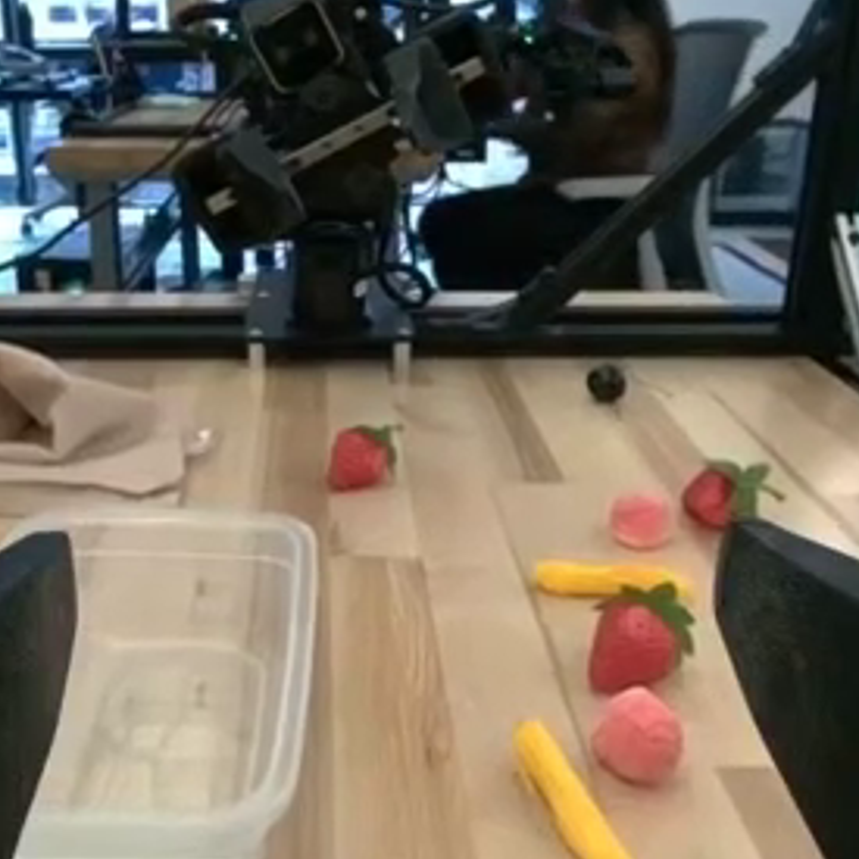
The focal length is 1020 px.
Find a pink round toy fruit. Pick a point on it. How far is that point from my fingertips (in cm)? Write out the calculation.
Where the fingertips would meet: pixel (391, 571), depth ≈ 11.0 cm
Pink round toy fruit: pixel (638, 738), depth ≈ 33.4 cm
Ahead = object depth - fingertip depth = 33.4 - 11.0 = 22.4 cm
Right of the fingertips ≈ 10.3 cm
Down from the fingertips ≈ 9.5 cm
Straight-line distance = √(ahead² + right² + down²) = √(22.4² + 10.3² + 9.5²) = 26.4 cm
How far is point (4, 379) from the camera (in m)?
0.56
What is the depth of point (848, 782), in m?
0.09
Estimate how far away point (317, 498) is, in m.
0.54
